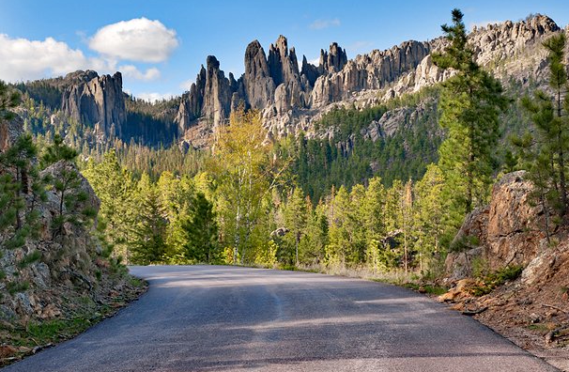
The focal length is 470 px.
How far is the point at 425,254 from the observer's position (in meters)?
47.1

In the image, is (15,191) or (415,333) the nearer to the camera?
(415,333)

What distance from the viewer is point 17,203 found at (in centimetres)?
876

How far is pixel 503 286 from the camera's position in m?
10.8

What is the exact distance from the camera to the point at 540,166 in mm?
11585

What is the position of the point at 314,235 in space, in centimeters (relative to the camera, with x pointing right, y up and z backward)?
(416, -700, -6726)

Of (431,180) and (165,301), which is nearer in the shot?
(165,301)

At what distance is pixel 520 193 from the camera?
42.0ft

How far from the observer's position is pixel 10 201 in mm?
8954

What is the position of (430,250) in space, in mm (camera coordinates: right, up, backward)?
(14858, -6559, -48777)

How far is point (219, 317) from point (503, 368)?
207 inches

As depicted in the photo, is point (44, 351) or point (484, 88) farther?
point (484, 88)

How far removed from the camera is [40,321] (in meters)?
8.67

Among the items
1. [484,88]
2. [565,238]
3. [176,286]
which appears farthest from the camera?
[484,88]

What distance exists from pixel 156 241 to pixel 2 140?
3518 cm

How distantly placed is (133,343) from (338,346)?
3.07 m

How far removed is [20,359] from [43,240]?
5.37m

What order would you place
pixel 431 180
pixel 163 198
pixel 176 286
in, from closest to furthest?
1. pixel 176 286
2. pixel 431 180
3. pixel 163 198

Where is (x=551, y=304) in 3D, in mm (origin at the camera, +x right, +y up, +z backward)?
(4814, -2143, -8722)

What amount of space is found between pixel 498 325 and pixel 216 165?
2141 cm

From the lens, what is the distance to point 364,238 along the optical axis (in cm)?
6086

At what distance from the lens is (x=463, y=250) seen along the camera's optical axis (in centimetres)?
1394

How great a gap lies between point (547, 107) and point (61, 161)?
1351cm
